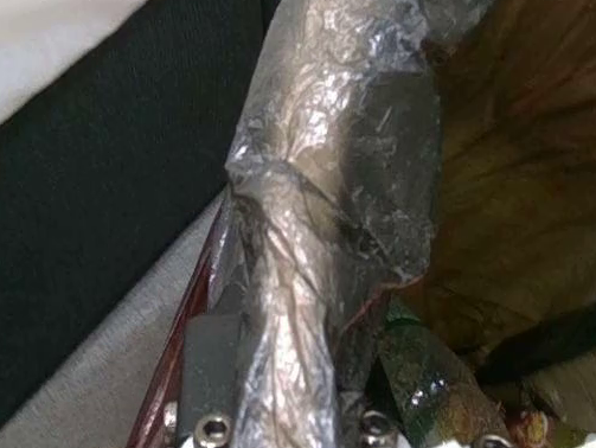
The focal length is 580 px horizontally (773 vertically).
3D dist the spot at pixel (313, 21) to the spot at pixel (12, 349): 26.0 cm
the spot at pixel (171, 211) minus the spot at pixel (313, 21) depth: 26.3 cm
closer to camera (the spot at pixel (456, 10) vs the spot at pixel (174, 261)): The spot at pixel (456, 10)
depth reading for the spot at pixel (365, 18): 12.9 cm
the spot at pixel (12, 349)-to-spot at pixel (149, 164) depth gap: 4.9 cm
